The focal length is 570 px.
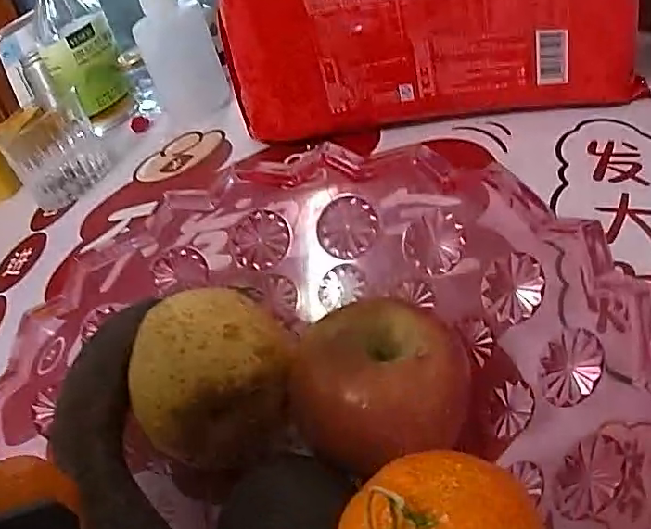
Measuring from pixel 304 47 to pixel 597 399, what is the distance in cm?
28.6

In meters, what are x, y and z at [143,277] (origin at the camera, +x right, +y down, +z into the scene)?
(-0.088, 0.002, 0.267)

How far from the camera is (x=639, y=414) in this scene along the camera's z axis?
145 mm

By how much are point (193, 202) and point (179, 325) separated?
0.093 metres

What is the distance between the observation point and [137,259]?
267 mm

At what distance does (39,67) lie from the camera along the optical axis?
52.3 cm

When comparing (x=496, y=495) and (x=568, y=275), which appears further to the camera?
(x=568, y=275)

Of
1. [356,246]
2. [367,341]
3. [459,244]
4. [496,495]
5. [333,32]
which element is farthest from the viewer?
[333,32]

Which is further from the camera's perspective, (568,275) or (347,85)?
(347,85)

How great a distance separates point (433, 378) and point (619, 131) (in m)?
0.272

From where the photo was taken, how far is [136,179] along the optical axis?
0.451 meters

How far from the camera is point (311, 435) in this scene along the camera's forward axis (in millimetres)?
187

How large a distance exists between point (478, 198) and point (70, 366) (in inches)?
7.34

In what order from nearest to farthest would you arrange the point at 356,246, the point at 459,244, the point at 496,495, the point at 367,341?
the point at 496,495 < the point at 367,341 < the point at 459,244 < the point at 356,246

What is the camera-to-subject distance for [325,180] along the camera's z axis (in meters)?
0.265

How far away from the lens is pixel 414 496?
9.9 centimetres

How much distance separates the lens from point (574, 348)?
7.20 inches

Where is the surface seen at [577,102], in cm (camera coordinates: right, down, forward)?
(17.0, -12.6, 36.9)

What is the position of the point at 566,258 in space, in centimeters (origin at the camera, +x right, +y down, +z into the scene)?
(8.7, -0.5, 19.6)

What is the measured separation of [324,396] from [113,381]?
0.301 feet

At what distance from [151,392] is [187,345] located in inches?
0.87

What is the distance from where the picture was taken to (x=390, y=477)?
0.352 ft

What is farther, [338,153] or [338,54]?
[338,54]
